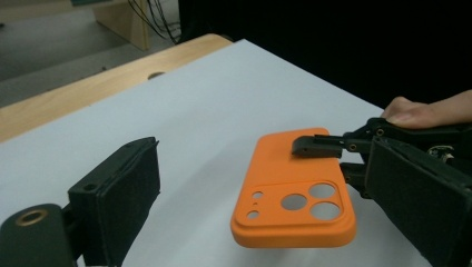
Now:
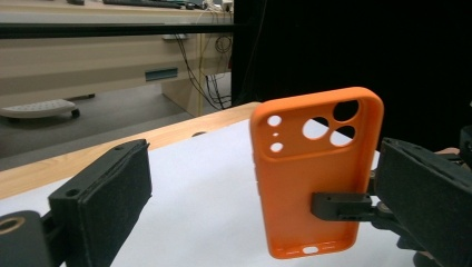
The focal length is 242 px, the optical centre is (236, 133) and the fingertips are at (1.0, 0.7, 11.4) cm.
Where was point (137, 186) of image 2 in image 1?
[148, 182]
